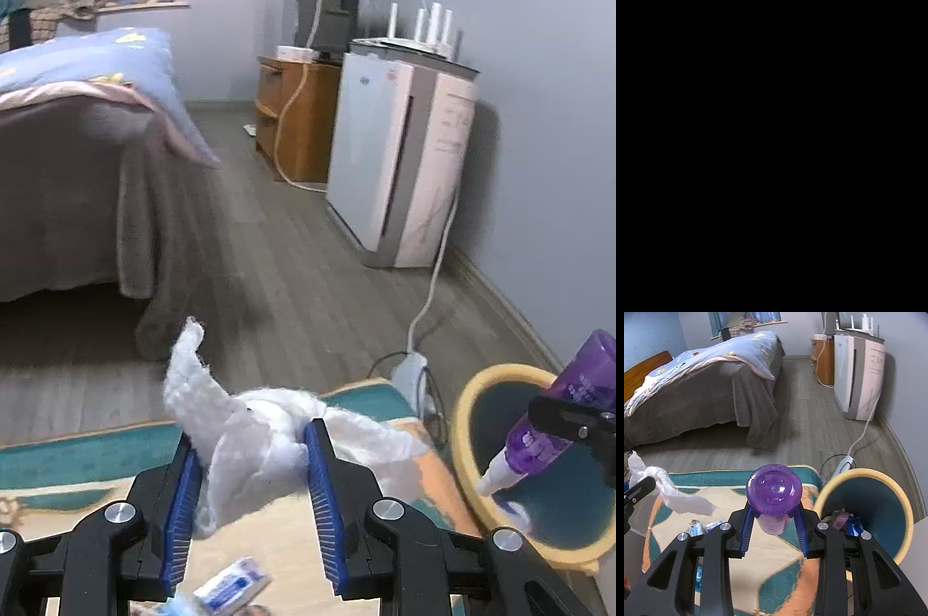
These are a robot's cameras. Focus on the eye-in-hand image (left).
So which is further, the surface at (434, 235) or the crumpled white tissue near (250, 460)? the surface at (434, 235)
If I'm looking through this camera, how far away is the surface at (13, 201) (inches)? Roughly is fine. 21 inches
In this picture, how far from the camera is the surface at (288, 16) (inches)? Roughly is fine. 97 inches
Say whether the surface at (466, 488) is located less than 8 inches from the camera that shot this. no
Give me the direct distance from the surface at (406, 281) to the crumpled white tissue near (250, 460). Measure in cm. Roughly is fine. 104 centimetres
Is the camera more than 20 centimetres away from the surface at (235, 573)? yes
